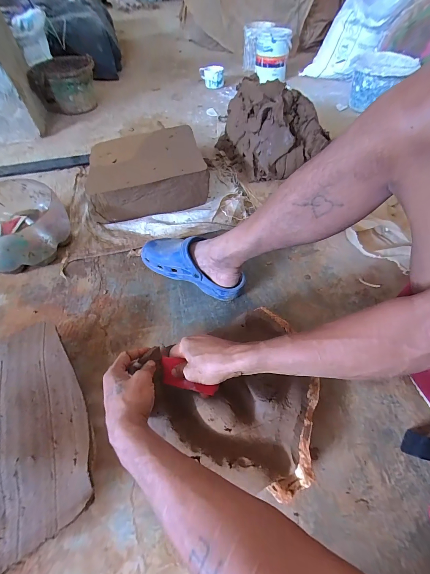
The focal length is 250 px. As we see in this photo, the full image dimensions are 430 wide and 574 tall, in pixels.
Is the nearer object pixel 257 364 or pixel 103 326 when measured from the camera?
pixel 257 364

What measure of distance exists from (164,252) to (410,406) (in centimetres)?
57.4

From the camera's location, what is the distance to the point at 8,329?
1.802 ft

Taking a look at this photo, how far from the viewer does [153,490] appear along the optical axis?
254 millimetres

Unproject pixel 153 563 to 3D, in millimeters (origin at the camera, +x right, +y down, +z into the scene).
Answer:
(-86, 385, 355)

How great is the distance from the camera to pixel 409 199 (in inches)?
11.51

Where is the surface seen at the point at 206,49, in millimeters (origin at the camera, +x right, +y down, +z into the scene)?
(-60, -1647, 1764)

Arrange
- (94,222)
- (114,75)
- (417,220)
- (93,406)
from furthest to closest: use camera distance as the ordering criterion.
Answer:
(114,75), (94,222), (93,406), (417,220)

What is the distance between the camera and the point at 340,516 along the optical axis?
0.381 m

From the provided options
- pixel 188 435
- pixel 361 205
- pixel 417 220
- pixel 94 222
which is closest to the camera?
pixel 417 220

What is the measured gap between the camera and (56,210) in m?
0.638

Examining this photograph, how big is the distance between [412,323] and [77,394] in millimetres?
509

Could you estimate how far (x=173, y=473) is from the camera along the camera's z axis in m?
0.254

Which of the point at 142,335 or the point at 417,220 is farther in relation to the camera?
the point at 142,335

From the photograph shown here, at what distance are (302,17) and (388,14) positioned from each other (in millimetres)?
490

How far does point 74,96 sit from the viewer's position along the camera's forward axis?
44.07 inches

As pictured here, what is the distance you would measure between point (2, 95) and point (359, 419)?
1.479 metres

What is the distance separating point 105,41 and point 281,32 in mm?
1000

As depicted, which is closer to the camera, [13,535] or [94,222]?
[13,535]

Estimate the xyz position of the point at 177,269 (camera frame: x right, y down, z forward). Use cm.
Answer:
(-8.7, -4.0, 58.9)

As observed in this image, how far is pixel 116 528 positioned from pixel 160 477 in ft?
0.738

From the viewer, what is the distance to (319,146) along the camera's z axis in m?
0.773

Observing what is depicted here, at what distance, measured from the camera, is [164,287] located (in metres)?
0.623
